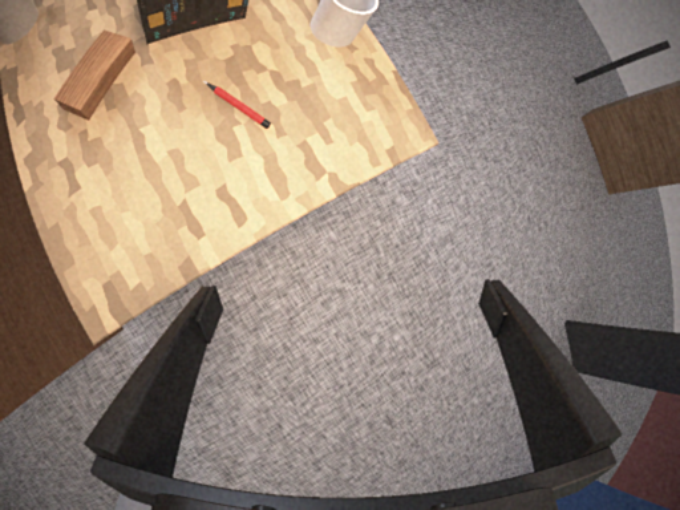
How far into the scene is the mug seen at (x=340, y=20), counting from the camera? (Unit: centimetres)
32.8
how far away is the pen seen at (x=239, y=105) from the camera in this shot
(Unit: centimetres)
33.1
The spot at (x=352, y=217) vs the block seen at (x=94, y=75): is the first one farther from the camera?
yes
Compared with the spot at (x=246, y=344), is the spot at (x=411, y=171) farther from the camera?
yes
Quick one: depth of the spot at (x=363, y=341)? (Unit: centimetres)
118.5
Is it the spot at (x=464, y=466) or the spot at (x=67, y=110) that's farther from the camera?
spot at (x=464, y=466)
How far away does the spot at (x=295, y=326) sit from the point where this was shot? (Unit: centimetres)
109.8
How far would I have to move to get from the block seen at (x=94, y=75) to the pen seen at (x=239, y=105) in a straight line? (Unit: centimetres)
18.0
